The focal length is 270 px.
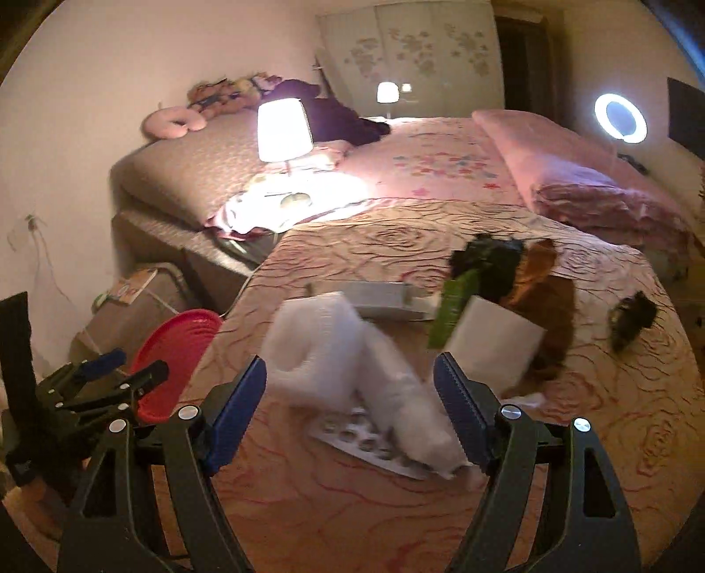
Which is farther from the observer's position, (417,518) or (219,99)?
(219,99)

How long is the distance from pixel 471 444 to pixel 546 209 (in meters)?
0.726

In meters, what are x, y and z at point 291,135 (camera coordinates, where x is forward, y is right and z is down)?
(0.699, -0.176, -0.459)

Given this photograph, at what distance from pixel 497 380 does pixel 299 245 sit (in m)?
0.298

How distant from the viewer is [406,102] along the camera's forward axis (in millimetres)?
2800

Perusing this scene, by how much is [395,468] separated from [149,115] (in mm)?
1578

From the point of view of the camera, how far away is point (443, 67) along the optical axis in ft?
7.656

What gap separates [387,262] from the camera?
0.313 meters

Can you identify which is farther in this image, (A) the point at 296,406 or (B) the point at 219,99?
(B) the point at 219,99

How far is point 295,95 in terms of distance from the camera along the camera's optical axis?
122.6cm

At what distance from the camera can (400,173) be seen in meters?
0.916

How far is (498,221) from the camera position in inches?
14.44

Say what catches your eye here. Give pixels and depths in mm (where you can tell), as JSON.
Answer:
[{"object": "black bag", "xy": [489, 260], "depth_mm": 211}, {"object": "ring light", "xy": [621, 118]}, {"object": "white card", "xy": [493, 347], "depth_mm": 160}, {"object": "blister tray", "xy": [365, 440], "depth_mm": 173}, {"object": "folded pink quilt", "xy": [573, 176]}, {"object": "green packet", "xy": [454, 308], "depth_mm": 203}]

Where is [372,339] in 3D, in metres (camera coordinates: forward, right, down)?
(0.208, 0.017, 0.038)

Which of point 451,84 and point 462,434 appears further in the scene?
point 451,84

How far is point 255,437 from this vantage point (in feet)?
0.606

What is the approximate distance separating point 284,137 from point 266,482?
815 millimetres

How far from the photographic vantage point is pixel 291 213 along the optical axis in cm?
84.6
